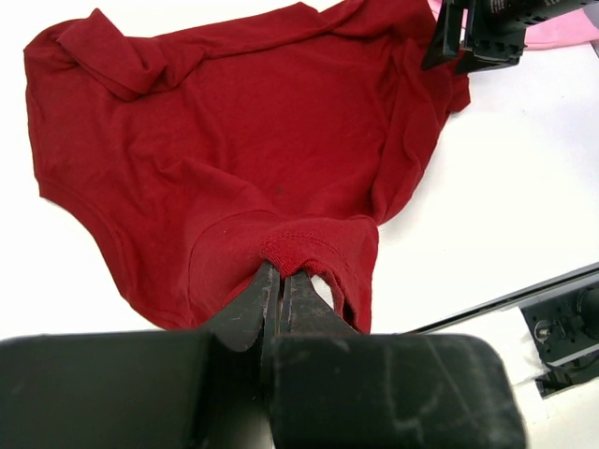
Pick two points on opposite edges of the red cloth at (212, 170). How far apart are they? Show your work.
True size ≈ 45.5 cm
Edges: (36, 177), (426, 163)
Size in pixels = √((426 - 36)² + (177 - 163)²) = 390 px
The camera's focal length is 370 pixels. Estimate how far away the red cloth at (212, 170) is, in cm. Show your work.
Depth = focal length × true size / size in pixels = 370 × 45.5 / 390 = 43.2 cm
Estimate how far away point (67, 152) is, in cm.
41.5
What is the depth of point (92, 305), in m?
0.382
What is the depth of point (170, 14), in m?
0.490
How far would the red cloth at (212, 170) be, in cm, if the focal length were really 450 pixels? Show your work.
Depth = focal length × true size / size in pixels = 450 × 45.5 / 390 = 52.5 cm
